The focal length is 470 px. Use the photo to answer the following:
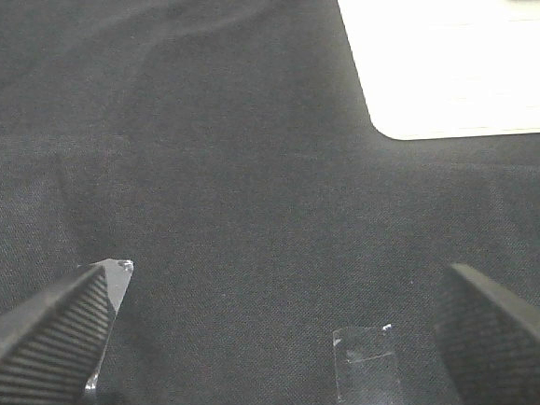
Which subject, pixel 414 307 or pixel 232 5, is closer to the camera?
pixel 414 307

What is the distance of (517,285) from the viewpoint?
389mm

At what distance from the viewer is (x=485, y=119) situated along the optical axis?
0.463 m

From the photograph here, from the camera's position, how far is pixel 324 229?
0.421 metres

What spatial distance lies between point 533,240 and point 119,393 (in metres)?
0.359

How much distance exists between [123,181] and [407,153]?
283 millimetres

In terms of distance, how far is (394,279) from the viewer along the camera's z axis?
39.2 cm

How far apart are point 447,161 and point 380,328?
0.192 metres

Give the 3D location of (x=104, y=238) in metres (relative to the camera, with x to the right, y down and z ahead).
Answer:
(-0.145, 0.031, 0.415)

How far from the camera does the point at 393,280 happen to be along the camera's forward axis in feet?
1.285

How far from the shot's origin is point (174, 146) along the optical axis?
1.571 ft

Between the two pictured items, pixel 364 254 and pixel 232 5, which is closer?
pixel 364 254

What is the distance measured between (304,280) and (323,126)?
181mm

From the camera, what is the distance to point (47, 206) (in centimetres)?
43.4

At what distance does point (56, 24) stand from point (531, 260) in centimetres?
60.4

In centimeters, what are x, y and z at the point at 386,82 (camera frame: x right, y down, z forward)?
(11.0, -11.3, 43.5)

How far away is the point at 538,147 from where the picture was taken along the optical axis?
0.476m

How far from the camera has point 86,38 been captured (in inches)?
22.99

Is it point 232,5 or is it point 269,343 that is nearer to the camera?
point 269,343

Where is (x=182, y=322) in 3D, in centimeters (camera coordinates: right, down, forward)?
(-6.8, 9.3, 37.2)

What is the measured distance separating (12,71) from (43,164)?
162 mm
